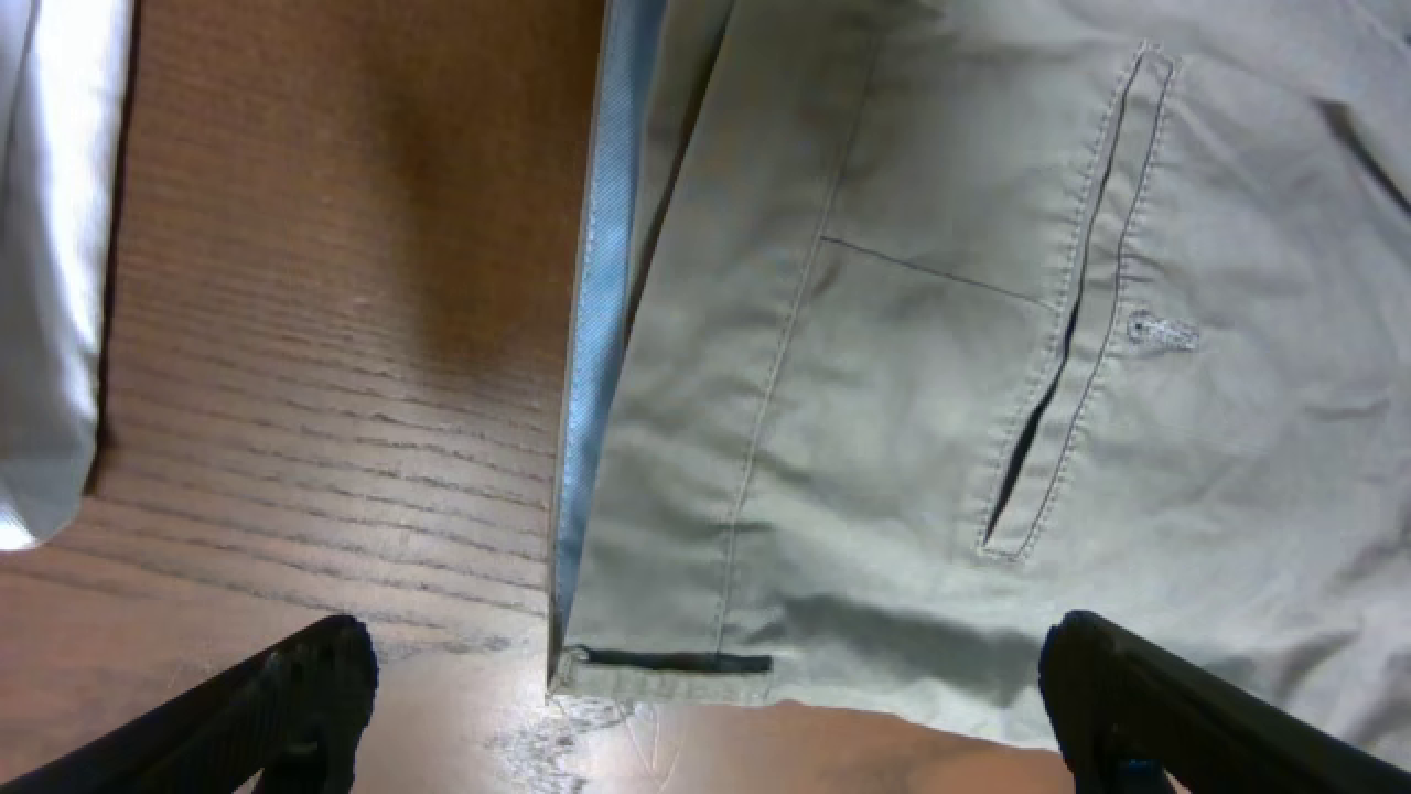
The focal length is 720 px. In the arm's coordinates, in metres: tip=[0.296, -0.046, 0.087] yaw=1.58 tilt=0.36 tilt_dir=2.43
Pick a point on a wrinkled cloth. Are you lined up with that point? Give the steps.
Wrinkled cloth: at (67, 36)
Spot straight below the gripper: (616, 455)
Error right in the image ≈ -0.110 m
Error up in the image ≈ 0.094 m
Image right, in the arm's axes = (cos(yaw), sin(yaw)) = (cos(1.58), sin(1.58)) = (-0.009, 1.000)
Image up, in the arm's axes = (-sin(yaw), cos(yaw)) = (-1.000, -0.009)
Move = error right × image right + error up × image up = -0.110 × (-0.009, 1.000) + 0.094 × (-1.000, -0.009) = (-0.093, -0.111) m
Goal = tip + move = (0.296, -0.046) + (-0.093, -0.111) = (0.203, -0.157) m
Distance to move = √((-0.093)² + (-0.111)²) = 0.145 m
Lined up (within 0.02 m)? 0.145 ≥ 0.02, so no
